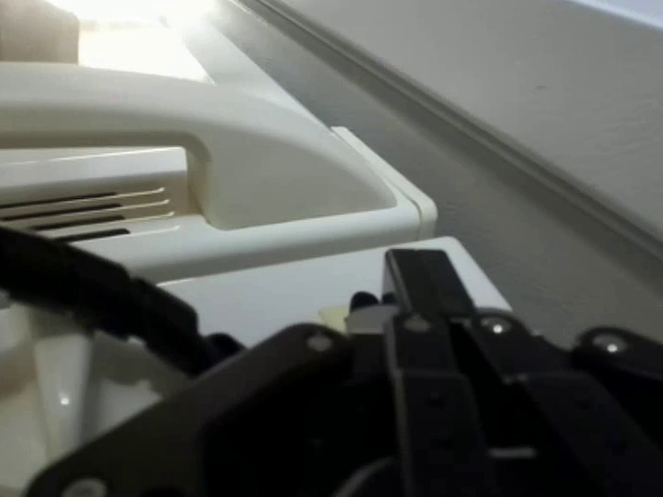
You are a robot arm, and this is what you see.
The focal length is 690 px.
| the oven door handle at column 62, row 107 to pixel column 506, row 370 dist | 13.0cm |
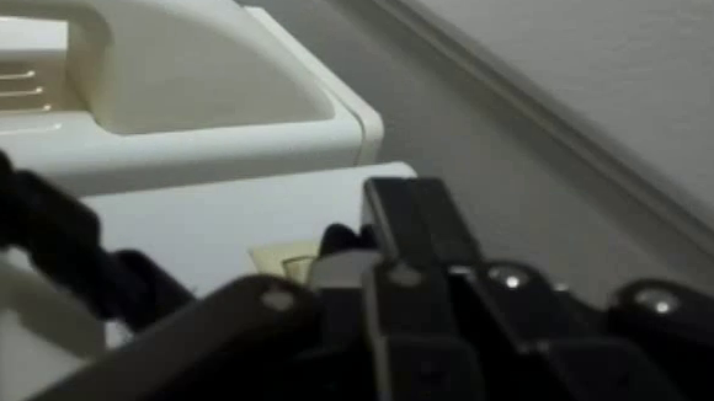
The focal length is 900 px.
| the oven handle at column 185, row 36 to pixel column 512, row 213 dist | 10.5cm |
